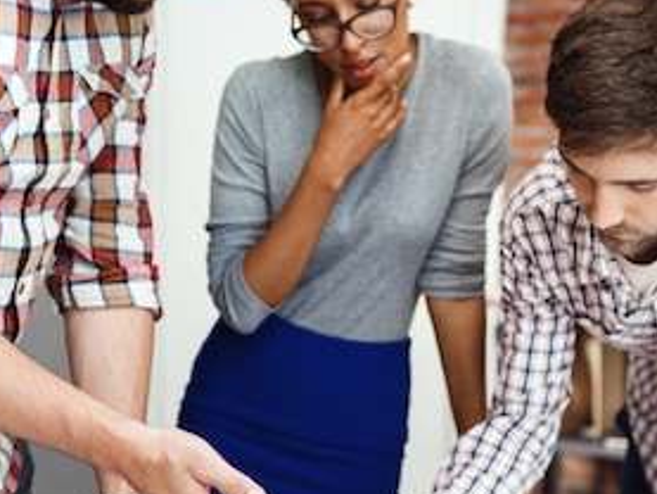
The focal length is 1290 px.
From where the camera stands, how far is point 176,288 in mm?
3715

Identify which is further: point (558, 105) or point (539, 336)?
point (539, 336)

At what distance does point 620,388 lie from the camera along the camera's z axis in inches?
164

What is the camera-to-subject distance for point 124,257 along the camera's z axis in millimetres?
1523

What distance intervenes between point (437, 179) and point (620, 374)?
2440mm

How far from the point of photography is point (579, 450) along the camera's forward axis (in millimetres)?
4097

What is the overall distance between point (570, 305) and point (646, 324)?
0.10 meters

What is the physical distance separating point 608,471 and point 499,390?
302cm

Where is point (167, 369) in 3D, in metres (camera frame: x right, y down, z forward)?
(-0.46, 0.35, 3.71)

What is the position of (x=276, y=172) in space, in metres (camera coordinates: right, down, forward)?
(-0.08, -0.11, 1.92)

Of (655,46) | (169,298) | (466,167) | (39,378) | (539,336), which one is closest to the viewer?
(39,378)

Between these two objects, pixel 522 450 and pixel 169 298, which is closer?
pixel 522 450

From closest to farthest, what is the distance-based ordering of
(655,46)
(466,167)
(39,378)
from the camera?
(39,378)
(655,46)
(466,167)

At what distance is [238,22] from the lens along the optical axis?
3.72 metres

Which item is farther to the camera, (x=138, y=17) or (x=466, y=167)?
(x=466, y=167)

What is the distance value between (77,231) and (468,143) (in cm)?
65

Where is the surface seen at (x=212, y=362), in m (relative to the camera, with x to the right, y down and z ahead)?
(-0.17, 0.17, 1.96)

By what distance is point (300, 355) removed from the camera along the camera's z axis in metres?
1.87

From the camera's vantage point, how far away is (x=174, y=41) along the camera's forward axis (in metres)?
3.61

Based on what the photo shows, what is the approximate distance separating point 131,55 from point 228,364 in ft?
2.03

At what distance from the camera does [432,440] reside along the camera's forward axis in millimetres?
4246

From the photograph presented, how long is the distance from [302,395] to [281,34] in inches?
84.2

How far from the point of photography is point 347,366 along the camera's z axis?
186 centimetres
